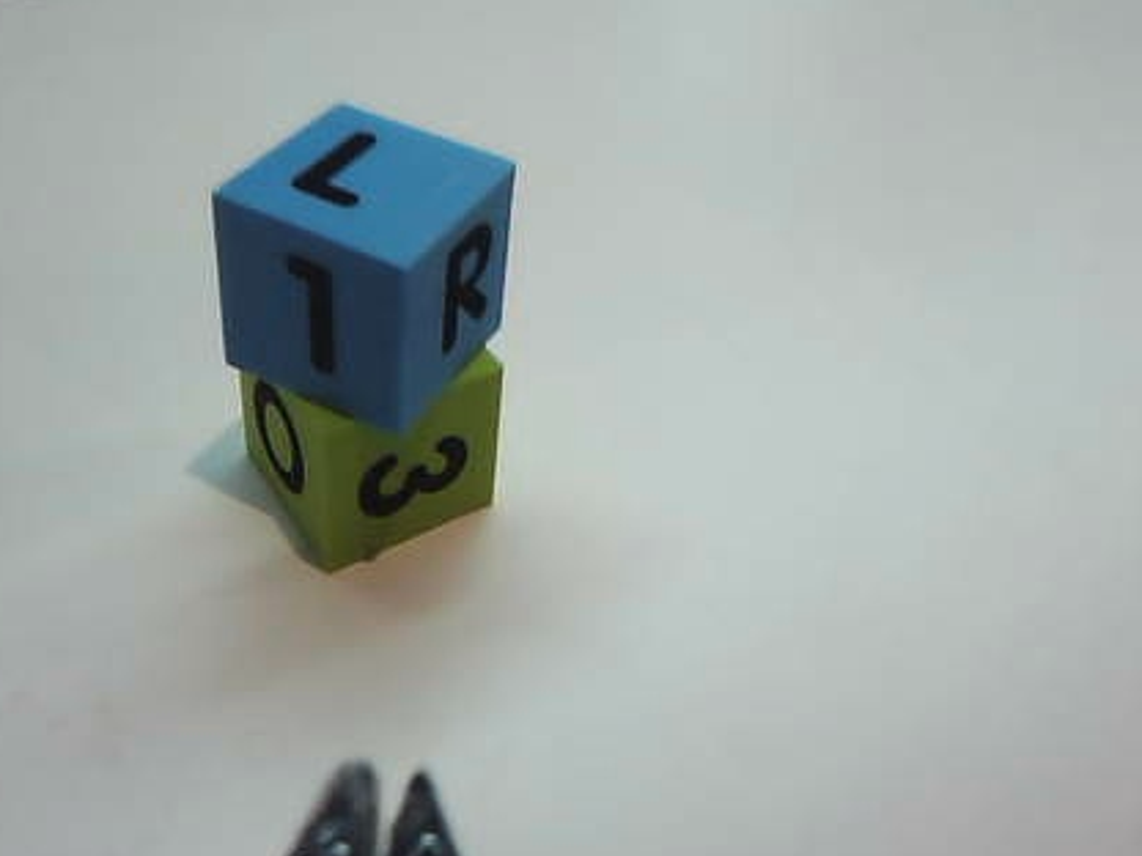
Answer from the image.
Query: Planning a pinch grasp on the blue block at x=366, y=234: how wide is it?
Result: approximately 7.3 centimeters
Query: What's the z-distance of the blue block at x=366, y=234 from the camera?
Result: approximately 26.4 centimeters
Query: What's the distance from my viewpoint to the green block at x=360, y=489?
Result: approximately 30.5 centimeters
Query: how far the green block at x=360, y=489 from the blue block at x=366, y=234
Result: approximately 7.2 centimeters
